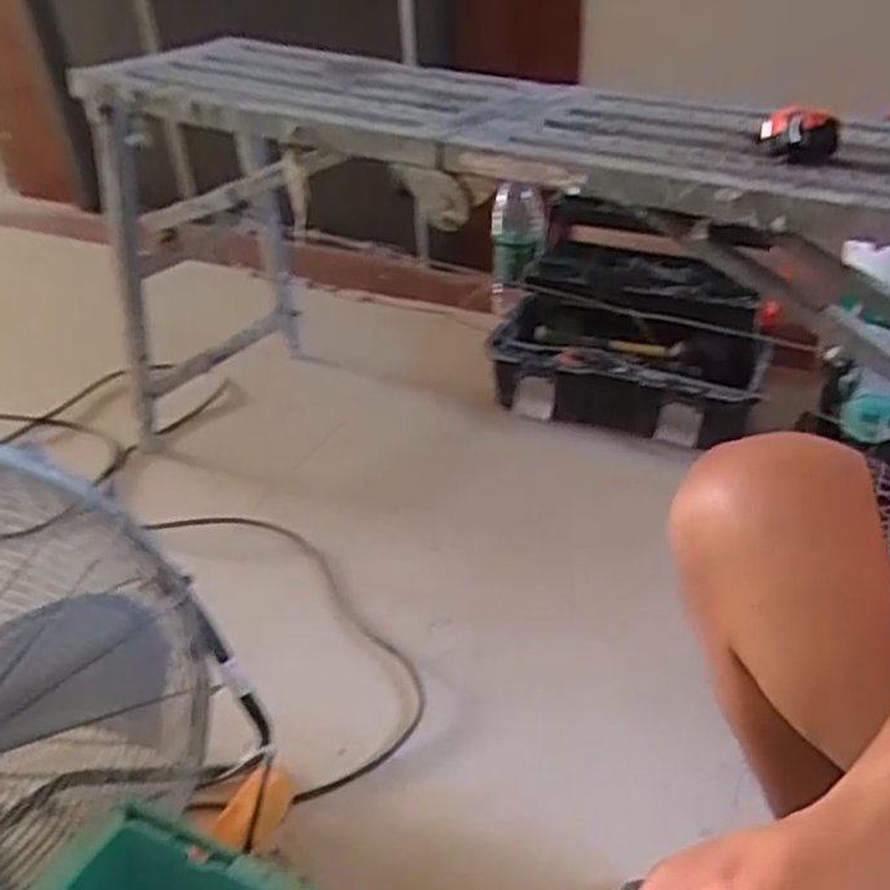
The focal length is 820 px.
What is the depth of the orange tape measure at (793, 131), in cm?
76.1
